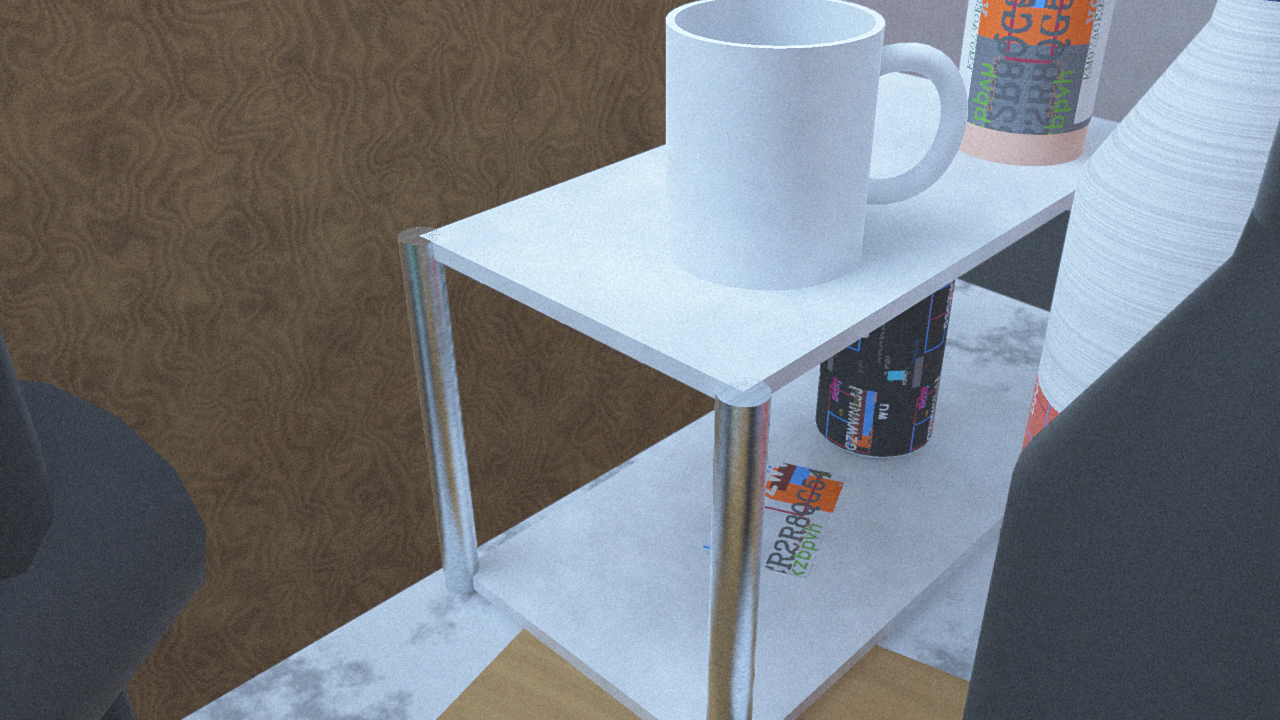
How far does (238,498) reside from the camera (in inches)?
27.07

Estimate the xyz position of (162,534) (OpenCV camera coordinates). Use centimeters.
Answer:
(-11.6, 4.2, 26.6)

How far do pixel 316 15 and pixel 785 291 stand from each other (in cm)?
35.4

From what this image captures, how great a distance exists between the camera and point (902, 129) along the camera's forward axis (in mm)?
546

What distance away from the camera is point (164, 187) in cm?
58.2

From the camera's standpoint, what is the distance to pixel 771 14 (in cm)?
42.0

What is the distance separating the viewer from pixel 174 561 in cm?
26.9

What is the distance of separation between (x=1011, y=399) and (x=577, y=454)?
37.6cm

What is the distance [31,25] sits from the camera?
20.08 inches

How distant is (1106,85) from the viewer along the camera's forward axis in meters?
2.957

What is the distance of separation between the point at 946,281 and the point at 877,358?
0.516ft

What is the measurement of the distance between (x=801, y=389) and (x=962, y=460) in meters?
0.109

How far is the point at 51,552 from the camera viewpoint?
0.237 meters

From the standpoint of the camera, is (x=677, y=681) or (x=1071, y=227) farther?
(x=677, y=681)

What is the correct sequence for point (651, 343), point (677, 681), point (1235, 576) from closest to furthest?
point (1235, 576), point (651, 343), point (677, 681)

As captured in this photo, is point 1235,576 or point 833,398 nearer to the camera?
point 1235,576

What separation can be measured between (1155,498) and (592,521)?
399mm

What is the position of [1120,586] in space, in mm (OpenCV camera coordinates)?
(83, 39, 189)

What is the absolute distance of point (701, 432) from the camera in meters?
0.633

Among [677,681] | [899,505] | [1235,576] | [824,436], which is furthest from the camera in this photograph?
[824,436]

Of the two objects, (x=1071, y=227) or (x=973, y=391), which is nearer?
(x=1071, y=227)

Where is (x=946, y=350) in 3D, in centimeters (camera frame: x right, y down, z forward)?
(20.4, -0.6, 72.7)

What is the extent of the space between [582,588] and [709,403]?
509mm
